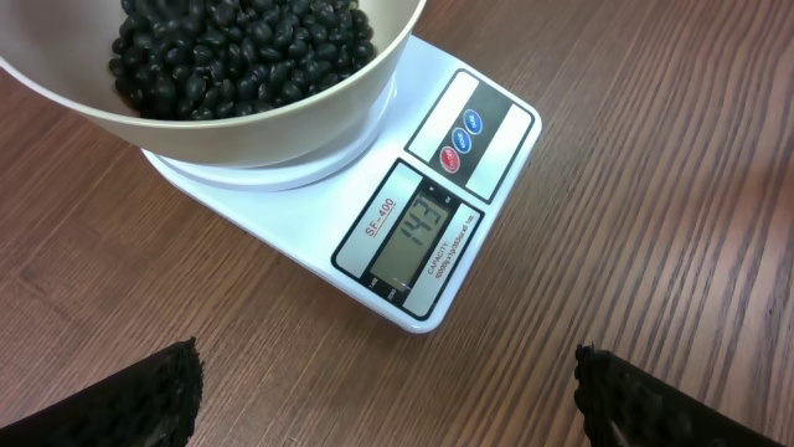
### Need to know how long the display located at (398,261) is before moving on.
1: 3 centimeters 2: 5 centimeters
2

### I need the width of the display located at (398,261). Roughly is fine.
2 centimeters

